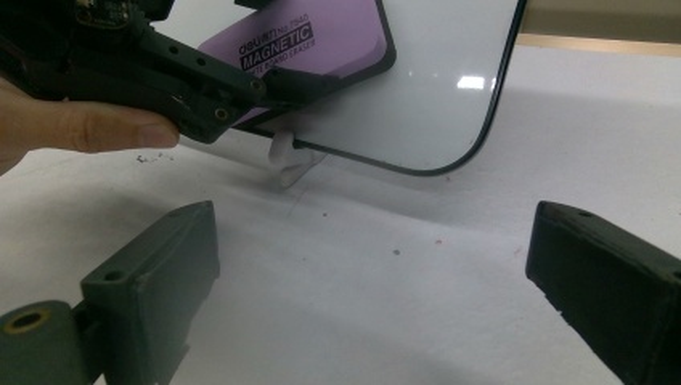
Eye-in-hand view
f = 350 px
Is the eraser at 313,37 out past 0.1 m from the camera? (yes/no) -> Yes.
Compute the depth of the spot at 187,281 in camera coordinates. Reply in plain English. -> Somewhere near 0.076 m.
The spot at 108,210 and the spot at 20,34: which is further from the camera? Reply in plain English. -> I'd go with the spot at 108,210.
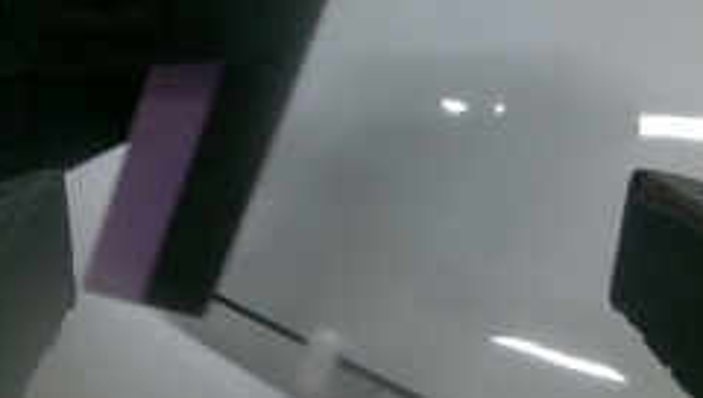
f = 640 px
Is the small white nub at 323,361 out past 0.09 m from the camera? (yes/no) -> Yes.
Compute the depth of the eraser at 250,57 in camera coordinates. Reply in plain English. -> Somewhere near 0.114 m.
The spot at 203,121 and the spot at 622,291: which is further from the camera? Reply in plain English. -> I'd go with the spot at 203,121.
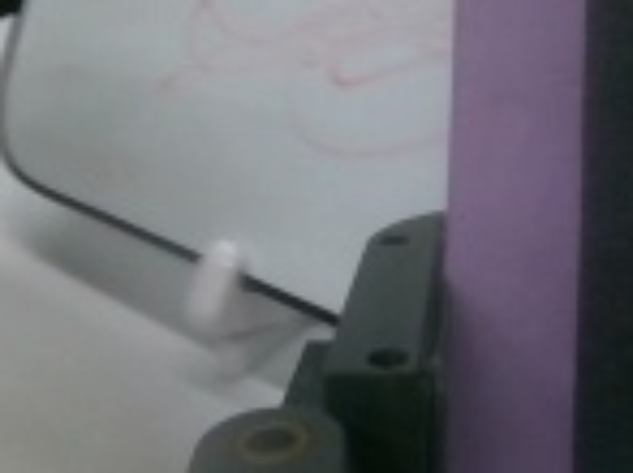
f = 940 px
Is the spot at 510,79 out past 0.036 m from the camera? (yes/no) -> Yes.
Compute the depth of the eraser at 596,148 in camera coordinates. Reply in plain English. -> Somewhere near 0.071 m.
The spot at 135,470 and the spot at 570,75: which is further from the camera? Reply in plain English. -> I'd go with the spot at 135,470.
